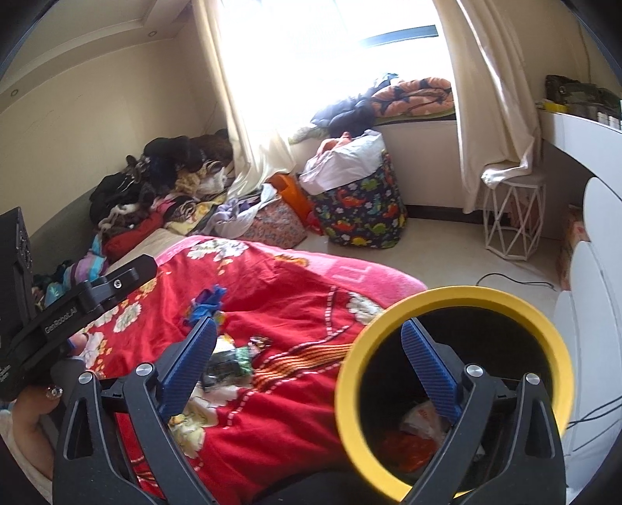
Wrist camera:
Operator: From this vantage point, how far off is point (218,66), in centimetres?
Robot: 134.9 centimetres
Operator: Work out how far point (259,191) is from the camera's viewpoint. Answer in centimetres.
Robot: 159.8 centimetres
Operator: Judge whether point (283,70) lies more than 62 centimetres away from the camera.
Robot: yes
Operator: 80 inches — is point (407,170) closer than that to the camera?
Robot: yes
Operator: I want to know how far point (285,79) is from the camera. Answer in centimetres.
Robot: 156.3 centimetres
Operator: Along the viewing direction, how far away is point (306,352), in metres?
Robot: 0.284 metres
